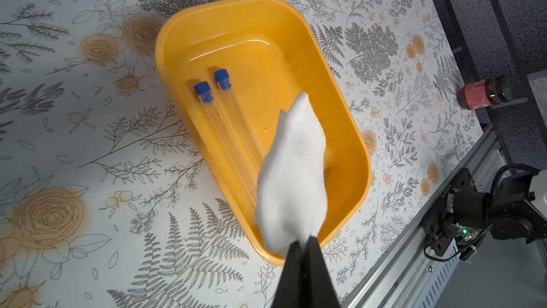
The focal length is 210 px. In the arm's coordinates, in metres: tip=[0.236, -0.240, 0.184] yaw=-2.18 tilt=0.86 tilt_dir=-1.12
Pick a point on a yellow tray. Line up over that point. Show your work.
Yellow tray: at (290, 44)
Going straight down, the gripper lands at: (242, 217)
Gap right in the image ≈ 0.058 m
Gap up in the image ≈ 0.188 m
Image right, in the arm's axes = (cos(yaw), sin(yaw)) = (cos(-2.18), sin(-2.18)) = (-0.572, -0.820)
Image up, in the arm's axes = (-sin(yaw), cos(yaw)) = (0.820, -0.572)
Move = gap right × image right + gap up × image up = 0.058 × (-0.572, -0.820) + 0.188 × (0.820, -0.572) = (0.121, -0.155) m
Target = tip + move = (0.236, -0.240) + (0.121, -0.155) = (0.357, -0.395) m
Distance to move = √(0.121² + (-0.155)²) = 0.197 m
Already lined up (within 0.02 m)? 0.197 ≥ 0.02, so no
